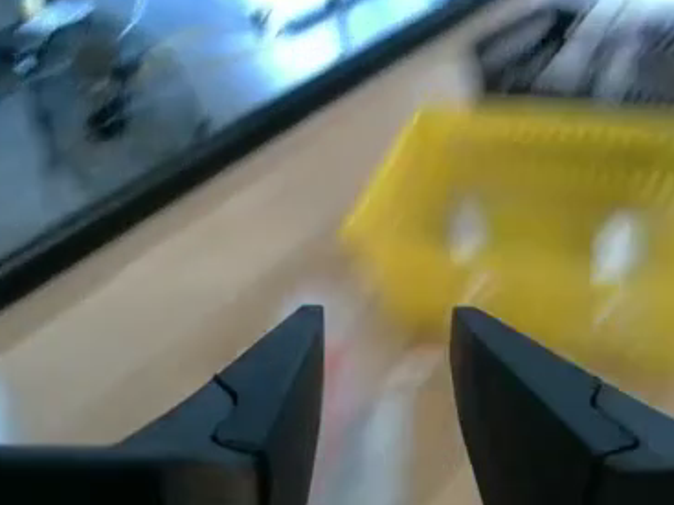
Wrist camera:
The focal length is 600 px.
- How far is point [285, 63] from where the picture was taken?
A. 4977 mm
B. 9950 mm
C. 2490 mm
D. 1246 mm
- C
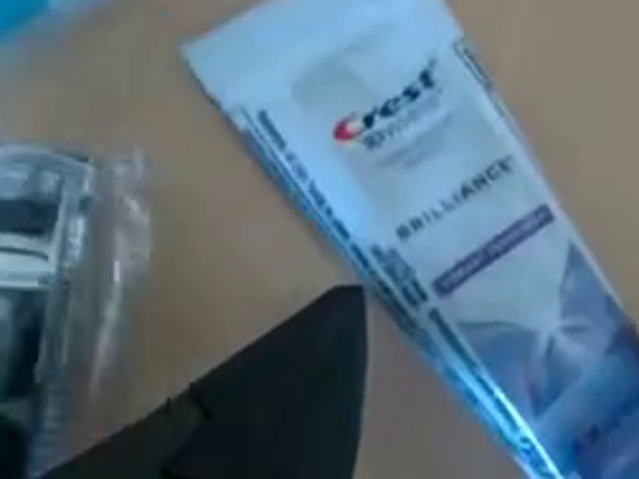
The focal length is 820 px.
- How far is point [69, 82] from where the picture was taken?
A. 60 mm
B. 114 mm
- B
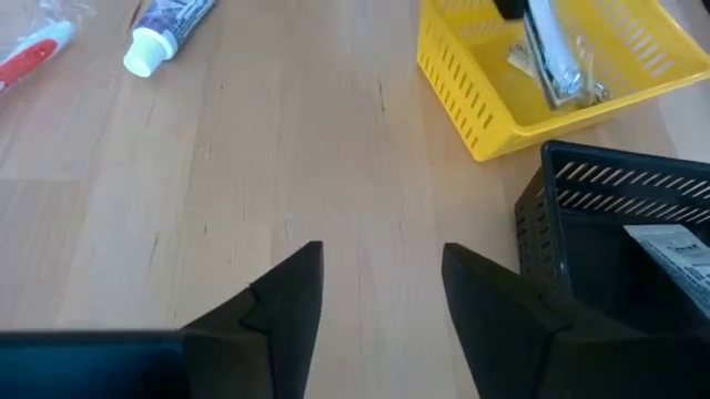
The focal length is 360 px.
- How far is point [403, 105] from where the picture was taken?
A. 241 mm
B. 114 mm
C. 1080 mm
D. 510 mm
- A
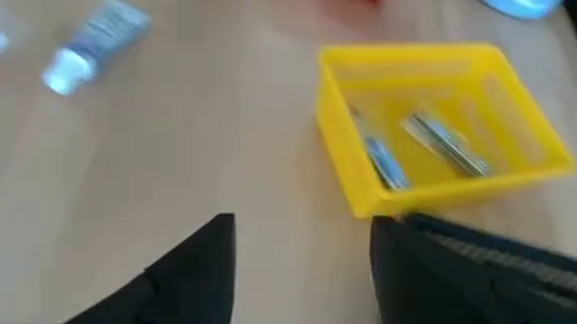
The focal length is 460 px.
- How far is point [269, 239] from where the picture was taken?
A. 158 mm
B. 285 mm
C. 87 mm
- B
